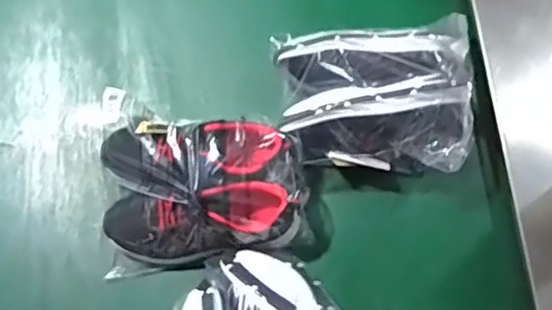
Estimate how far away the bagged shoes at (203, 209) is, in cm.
72.3
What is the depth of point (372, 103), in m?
0.700
